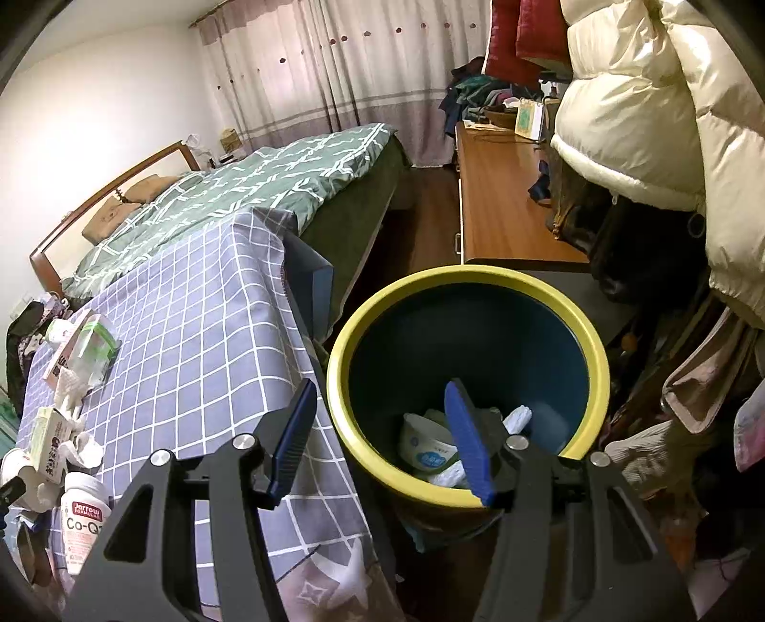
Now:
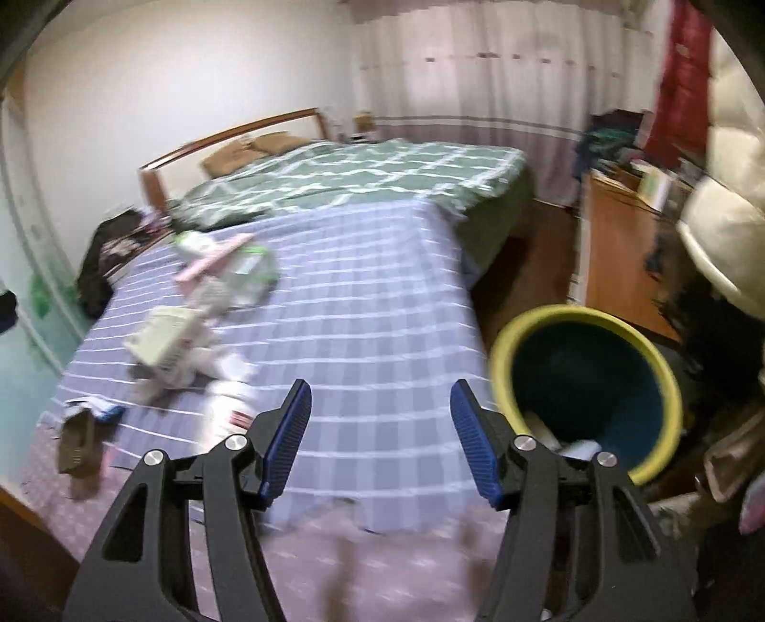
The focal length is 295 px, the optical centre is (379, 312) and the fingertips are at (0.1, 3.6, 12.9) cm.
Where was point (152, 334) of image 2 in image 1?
[35, 440]
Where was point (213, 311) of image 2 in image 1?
[74, 400]
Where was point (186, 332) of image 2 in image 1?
[50, 431]
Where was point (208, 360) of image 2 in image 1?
[71, 453]
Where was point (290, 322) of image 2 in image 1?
[128, 390]
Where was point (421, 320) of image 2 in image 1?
[229, 352]
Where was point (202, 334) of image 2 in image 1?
[63, 428]
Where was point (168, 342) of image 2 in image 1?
[42, 446]
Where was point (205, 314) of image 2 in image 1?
[68, 405]
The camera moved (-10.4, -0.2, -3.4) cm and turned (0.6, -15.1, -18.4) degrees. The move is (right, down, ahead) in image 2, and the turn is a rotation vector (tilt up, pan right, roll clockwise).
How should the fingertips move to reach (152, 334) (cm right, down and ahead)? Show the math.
Same point in image 1: (35, 440)
Lens distortion: too large to triangulate
Depth by eye: about 23.9 cm
Right of the camera: about -23.8 cm
Down from the camera: about 2.3 cm
From the fingertips = (right, down, depth) - fingertips = (-23.8, 2.3, 23.9) - (0.1, 3.6, 12.9) = (-23.9, -1.3, 11.0) cm
If I closed now, would that point be between the fingertips? no
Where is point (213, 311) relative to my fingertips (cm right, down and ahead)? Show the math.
Same point in image 1: (74, 400)
Lens distortion: too large to triangulate
Depth by eye: about 29.6 cm
Right of the camera: about -18.9 cm
Down from the camera: about -0.1 cm
From the fingertips = (right, down, depth) - fingertips = (-18.9, -0.1, 29.6) - (0.1, 3.6, 12.9) = (-19.0, -3.7, 16.7) cm
If I closed now, would that point be between the fingertips? no
